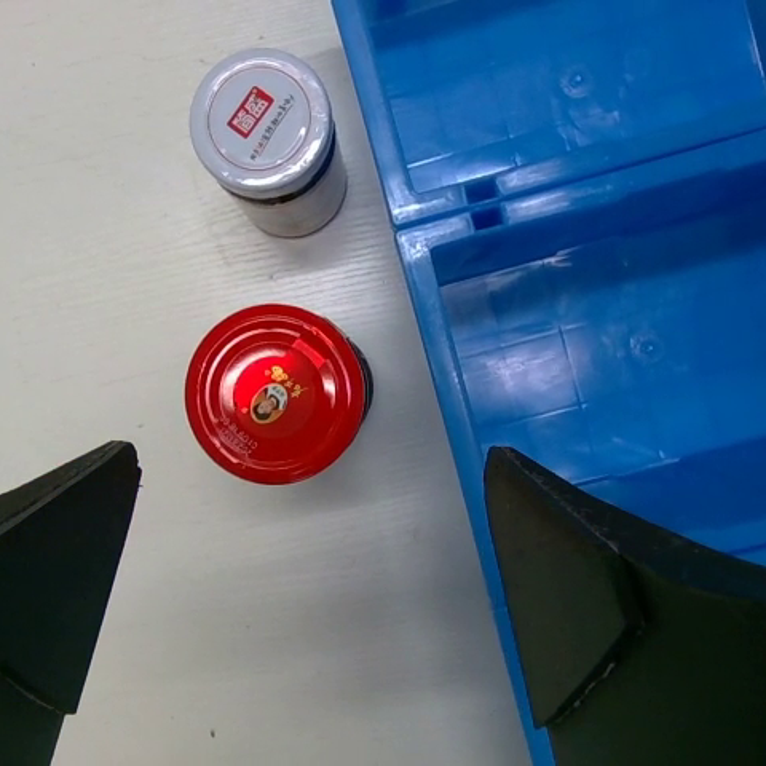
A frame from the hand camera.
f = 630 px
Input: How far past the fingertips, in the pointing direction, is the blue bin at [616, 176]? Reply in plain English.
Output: The approach depth from the fingertips to the blue bin at [616, 176] is about 5.2 in.
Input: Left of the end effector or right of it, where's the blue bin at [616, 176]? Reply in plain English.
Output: Aligning the TCP with the blue bin at [616, 176] requires a shift to the right.
